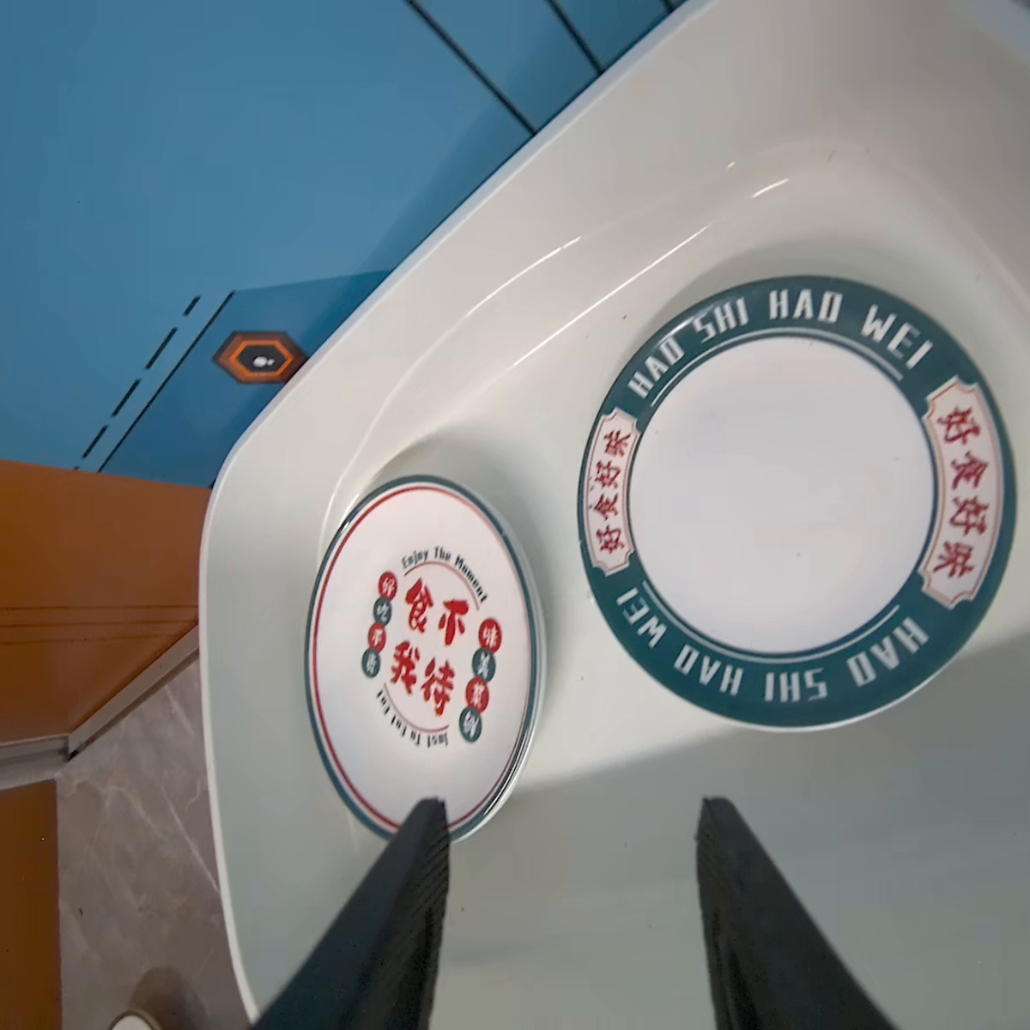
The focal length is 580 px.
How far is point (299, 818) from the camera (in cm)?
36.2
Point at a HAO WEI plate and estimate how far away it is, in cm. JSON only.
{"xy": [798, 477], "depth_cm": 25.0}
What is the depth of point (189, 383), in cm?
32.7
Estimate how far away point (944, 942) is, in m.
0.211
